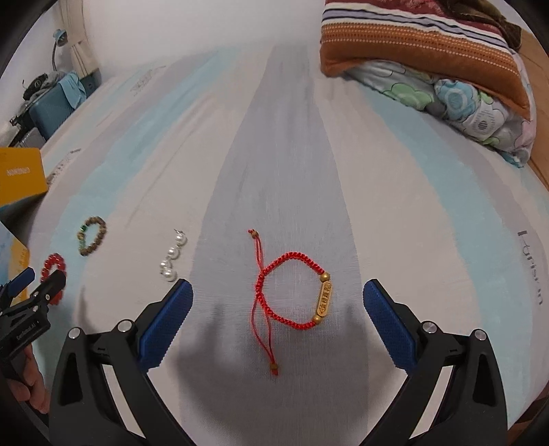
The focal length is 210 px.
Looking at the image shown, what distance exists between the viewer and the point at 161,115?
1.268 feet

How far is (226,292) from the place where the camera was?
16.5 cm

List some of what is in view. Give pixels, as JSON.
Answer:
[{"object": "red cord bracelet", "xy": [292, 292]}]

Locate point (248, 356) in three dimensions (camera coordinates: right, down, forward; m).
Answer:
(-0.024, 0.100, 0.136)

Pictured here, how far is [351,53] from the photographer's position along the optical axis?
429 mm

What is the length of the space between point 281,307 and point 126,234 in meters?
0.19

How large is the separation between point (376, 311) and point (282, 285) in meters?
0.09

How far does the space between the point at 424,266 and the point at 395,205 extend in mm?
80

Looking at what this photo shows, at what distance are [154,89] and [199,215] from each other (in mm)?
656

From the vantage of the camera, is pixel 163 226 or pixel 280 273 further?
pixel 163 226

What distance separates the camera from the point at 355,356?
0.13 metres

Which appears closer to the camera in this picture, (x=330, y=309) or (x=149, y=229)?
(x=330, y=309)

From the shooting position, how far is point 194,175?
0.25 m

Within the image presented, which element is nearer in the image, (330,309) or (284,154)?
(330,309)

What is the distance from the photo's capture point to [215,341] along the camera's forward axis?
141 mm

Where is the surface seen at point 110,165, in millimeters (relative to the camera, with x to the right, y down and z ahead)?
(-312, -107, 286)

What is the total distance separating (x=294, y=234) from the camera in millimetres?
199

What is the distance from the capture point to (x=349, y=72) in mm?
511
